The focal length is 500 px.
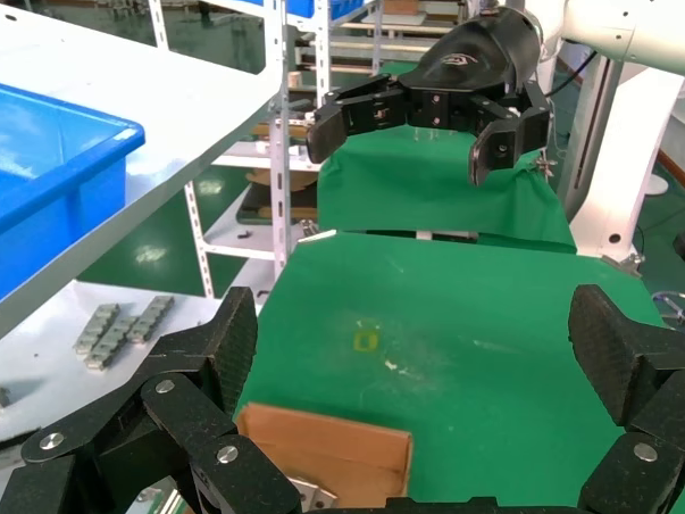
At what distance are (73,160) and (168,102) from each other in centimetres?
30.7

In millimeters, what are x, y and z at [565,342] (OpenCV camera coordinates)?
(312, 120, 667)

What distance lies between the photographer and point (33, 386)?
0.765 m

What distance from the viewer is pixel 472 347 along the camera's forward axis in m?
0.660

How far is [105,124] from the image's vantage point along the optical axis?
15.28 inches

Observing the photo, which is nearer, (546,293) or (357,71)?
(546,293)

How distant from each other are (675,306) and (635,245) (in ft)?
1.827

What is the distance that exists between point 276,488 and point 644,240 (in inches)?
113.84

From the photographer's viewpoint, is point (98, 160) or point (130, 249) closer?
point (98, 160)

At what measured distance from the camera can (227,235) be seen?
1721 millimetres

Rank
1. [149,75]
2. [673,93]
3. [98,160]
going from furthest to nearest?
[673,93] > [149,75] > [98,160]

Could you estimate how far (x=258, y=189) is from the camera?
6.454 ft

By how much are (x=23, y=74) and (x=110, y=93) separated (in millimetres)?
100

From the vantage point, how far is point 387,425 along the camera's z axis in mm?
554

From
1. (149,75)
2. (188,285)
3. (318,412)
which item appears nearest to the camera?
(318,412)

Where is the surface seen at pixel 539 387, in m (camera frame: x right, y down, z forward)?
(0.247, 0.164, 0.600)

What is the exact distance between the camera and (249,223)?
181.0cm

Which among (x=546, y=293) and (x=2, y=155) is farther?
(x=546, y=293)

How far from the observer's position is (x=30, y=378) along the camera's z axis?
30.69 inches

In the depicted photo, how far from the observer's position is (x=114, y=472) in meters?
0.101

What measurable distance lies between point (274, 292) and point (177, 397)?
657mm

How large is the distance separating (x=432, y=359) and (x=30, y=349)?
25.71 inches

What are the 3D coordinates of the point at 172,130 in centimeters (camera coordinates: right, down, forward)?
(-18.1, -13.5, 54.5)
